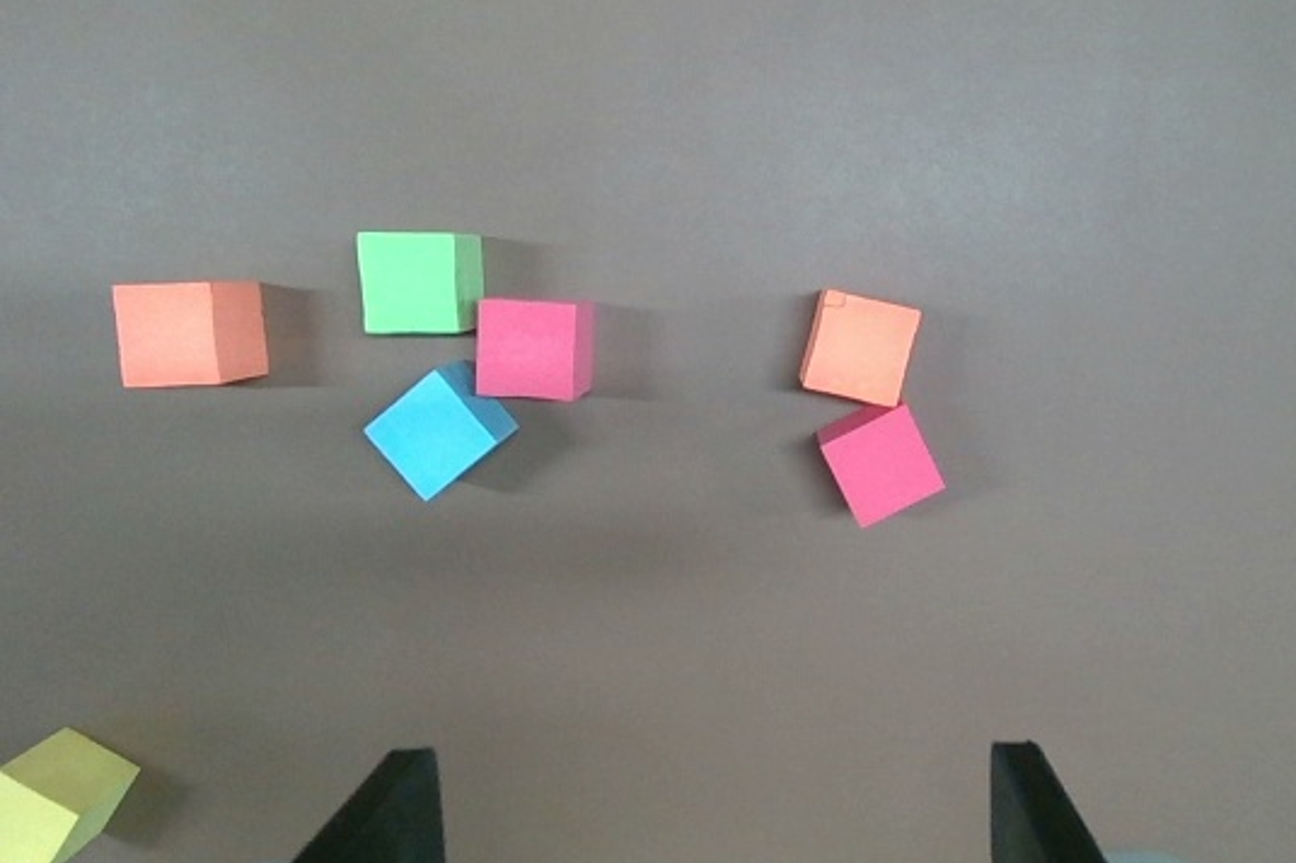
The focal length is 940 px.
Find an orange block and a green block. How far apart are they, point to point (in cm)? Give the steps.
Orange block: pixel (184, 332), depth ≈ 56.0 cm
Green block: pixel (421, 281), depth ≈ 56.4 cm
Gap across the image ≈ 14.6 cm
Depth gap = 56.4 - 56.0 = 0.4 cm
Distance = √(gap across the image² + depth gap²) = √(14.6² + 0.4²) = 14.6 cm
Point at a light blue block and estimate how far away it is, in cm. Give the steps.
Pixel: (438, 429)
Edges: (393, 465), (480, 396)
Span in pixels = √((480 - 393)² + (465 - 396)²) = 111 px
Real span ≈ 6.9 cm
Distance from the camera = focal length × real span / span in pixels = 940 × 6.9 / 111 = 58.4 cm
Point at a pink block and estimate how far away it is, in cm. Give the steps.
Pixel: (878, 458)
Edges: (836, 481), (921, 440)
Span in pixels = √((921 - 836)² + (481 - 440)²) = 94 px
Real span ≈ 5.9 cm
Distance from the camera = focal length × real span / span in pixels = 940 × 5.9 / 94 = 59.0 cm
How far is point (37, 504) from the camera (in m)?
0.64
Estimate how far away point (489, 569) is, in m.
0.65
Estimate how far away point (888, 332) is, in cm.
58.5
